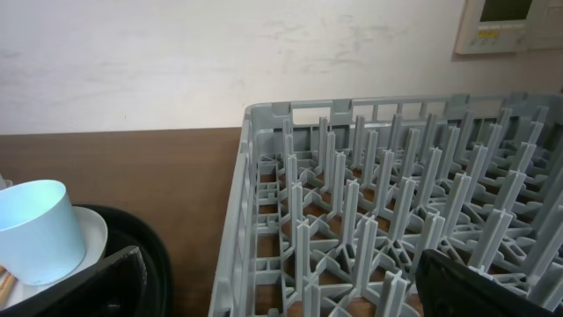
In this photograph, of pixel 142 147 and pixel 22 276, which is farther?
pixel 142 147

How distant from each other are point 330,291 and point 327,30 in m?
0.460

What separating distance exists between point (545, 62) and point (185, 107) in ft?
2.423

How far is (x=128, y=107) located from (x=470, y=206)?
64.5cm

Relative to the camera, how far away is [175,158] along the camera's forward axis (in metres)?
0.526

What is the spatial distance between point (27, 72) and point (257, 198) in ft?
1.909

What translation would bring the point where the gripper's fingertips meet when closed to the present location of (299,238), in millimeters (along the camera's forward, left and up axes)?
(133, -17, -29)

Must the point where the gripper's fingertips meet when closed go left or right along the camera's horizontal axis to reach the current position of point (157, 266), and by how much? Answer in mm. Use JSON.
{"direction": "left", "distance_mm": 127}

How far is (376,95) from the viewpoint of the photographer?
59.8 centimetres

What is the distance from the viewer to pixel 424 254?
0.091 meters

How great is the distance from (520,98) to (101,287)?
0.608 metres

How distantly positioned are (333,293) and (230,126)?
45.7 centimetres

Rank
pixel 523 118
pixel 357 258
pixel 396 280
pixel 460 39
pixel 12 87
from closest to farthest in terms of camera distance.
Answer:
pixel 396 280, pixel 357 258, pixel 523 118, pixel 460 39, pixel 12 87

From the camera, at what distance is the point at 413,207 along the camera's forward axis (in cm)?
35.6

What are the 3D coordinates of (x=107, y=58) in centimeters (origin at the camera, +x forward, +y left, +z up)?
(56.7, 34.3, 19.8)

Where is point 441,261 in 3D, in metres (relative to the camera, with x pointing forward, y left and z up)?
(0.082, -0.047, -0.030)

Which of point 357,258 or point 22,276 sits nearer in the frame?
point 357,258

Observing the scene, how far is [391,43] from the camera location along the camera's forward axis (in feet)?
1.792

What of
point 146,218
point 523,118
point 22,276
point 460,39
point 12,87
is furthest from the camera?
point 12,87

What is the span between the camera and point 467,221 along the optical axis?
32.4 cm

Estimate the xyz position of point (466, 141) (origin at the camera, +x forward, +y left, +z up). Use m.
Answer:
(0.433, -0.287, 0.025)

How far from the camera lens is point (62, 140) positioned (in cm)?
61.3

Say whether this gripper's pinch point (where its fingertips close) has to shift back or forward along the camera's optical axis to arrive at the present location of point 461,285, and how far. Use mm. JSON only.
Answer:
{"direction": "back", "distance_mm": 23}

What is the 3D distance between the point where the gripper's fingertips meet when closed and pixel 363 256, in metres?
0.165

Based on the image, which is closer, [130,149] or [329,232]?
[329,232]

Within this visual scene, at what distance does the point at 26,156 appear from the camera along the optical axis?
557 millimetres

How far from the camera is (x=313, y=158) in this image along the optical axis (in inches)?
18.54
